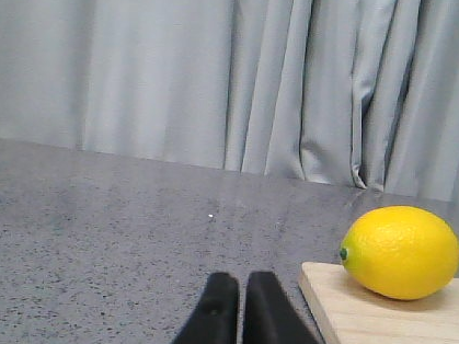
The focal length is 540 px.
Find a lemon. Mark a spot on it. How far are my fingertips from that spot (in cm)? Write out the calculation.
Where the fingertips would meet: pixel (241, 309), depth ≈ 11.6 cm
Lemon: pixel (400, 250), depth ≈ 36.2 cm
Ahead = object depth - fingertip depth = 36.2 - 11.6 = 24.6 cm
Right of the fingertips ≈ 10.5 cm
Down from the fingertips ≈ 3.0 cm
Total distance = sqrt(ahead^2 + right^2 + down^2) = sqrt(24.6^2 + 10.5^2 + 3.0^2) = 26.9 cm
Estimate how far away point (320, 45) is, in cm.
72.4
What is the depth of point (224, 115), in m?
0.744
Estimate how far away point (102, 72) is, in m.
0.736
